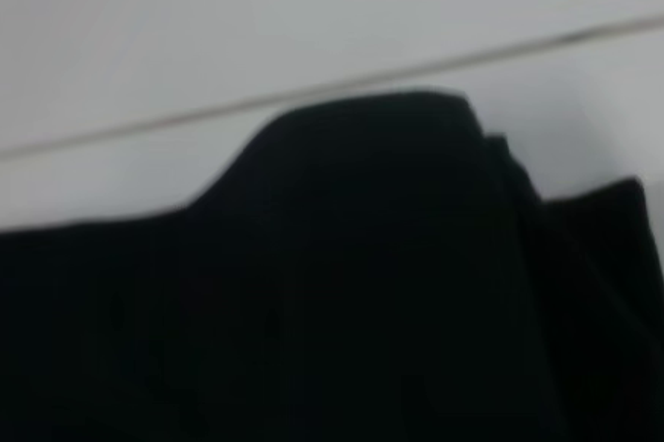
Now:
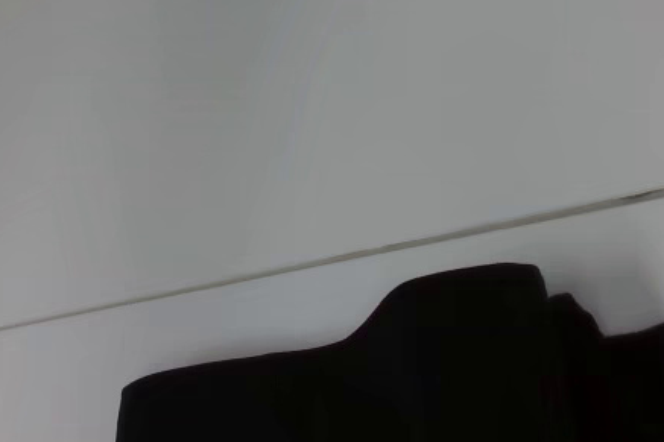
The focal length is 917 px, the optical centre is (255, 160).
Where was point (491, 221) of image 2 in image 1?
[387, 69]
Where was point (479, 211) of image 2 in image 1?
[371, 59]
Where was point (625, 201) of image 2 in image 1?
[565, 42]
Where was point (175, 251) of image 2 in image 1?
out of view
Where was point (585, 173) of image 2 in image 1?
[513, 12]
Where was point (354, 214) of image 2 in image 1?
[203, 66]
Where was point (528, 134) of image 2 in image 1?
out of view
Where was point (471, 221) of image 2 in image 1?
[360, 70]
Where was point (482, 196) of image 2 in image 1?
[375, 41]
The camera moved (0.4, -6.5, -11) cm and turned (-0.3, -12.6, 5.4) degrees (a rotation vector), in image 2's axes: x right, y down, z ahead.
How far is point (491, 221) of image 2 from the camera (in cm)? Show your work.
Match in image 1: (387, 69)
Lens distortion: small
Without the rotation = (387, 69) rotated by (0.3, 12.6, -5.4) degrees = (593, 36)
Parallax in y = 36 - 221 = -185 px
Pixels from centre = 36 - 160 = -124 px
Depth = (focal length · move down - pixels from centre · move ahead) / parallax = (917 · (-6.5) - (-124) · (-11)) / (-185) = (-5960.5 - 1364) / (-185) = -7324.5 / (-185) = 39.6 cm
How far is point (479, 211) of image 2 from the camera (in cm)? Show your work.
Match in image 1: (371, 59)
Lens distortion: small
Without the rotation = (371, 59) rotated by (0.3, 12.6, -5.4) degrees = (574, 28)
Parallax in y = 28 - 211 = -183 px
Pixels from centre = 28 - 160 = -132 px
Depth = (focal length · move down - pixels from centre · move ahead) / parallax = (917 · (-6.5) - (-132) · (-11)) / (-183) = (-5960.5 - 1452) / (-183) = -7412.5 / (-183) = 40.5 cm
